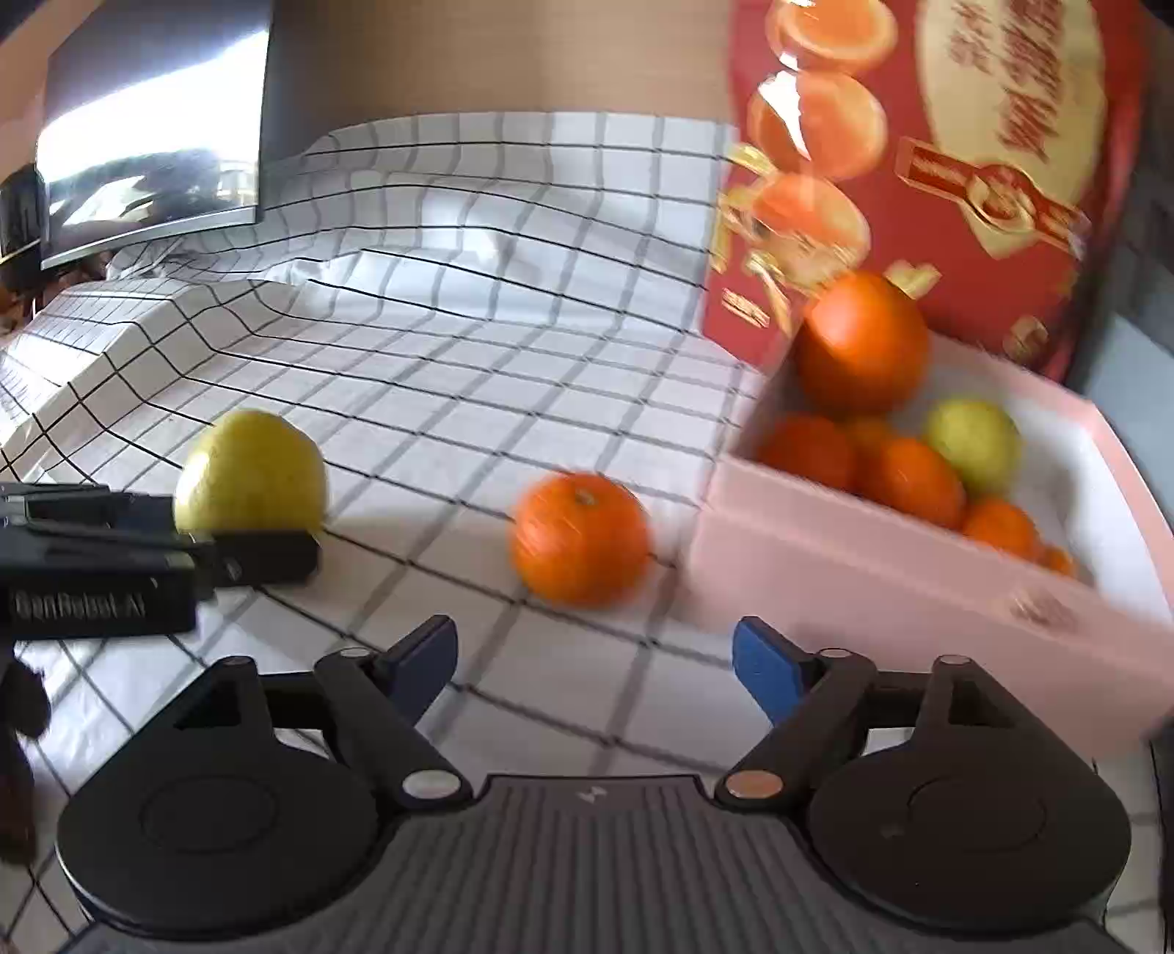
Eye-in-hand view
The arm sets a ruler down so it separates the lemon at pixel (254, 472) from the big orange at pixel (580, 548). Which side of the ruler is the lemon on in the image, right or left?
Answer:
Left.
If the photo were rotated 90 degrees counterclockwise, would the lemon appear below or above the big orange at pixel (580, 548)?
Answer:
Below.
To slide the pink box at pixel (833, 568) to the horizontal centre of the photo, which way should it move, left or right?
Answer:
Left.
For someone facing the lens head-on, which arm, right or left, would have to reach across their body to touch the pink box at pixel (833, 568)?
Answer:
Right.
